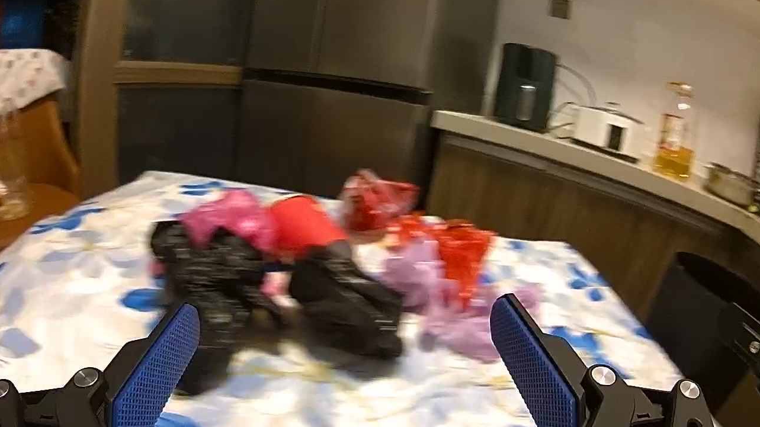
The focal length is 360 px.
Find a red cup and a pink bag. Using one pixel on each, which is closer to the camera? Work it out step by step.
Red cup: at (301, 222), depth ~ 33.2 cm
Pink bag: at (232, 222), depth ~ 28.4 cm
Comparison: 28.4 < 33.2
Closer to the camera: pink bag
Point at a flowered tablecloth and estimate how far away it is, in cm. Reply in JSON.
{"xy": [349, 424], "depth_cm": 18.3}
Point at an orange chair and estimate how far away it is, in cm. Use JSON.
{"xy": [53, 143], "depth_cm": 85.2}
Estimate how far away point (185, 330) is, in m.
0.099
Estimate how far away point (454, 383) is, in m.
0.226
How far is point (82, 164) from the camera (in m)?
0.885
